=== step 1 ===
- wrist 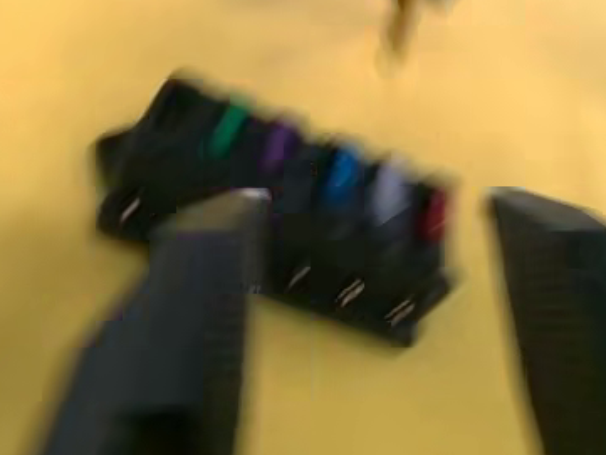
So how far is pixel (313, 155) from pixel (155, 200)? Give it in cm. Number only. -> 4.4
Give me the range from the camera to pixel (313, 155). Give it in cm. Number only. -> 18.2
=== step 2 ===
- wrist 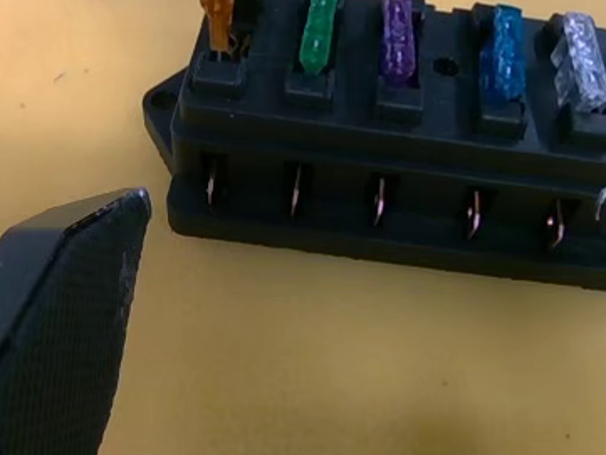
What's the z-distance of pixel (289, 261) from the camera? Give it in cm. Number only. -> 13.1
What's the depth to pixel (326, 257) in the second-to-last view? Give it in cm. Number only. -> 17.2
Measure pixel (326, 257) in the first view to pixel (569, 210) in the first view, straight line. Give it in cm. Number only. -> 9.1
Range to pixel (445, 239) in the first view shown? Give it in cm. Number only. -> 18.2
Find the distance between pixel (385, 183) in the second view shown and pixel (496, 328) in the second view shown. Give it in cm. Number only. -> 3.4
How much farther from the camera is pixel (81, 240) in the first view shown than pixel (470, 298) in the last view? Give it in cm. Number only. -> 4.7
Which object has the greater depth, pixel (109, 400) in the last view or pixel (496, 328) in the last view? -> pixel (496, 328) in the last view
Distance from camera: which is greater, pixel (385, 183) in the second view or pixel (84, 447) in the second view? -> pixel (385, 183) in the second view
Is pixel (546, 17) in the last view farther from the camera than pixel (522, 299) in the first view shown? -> yes
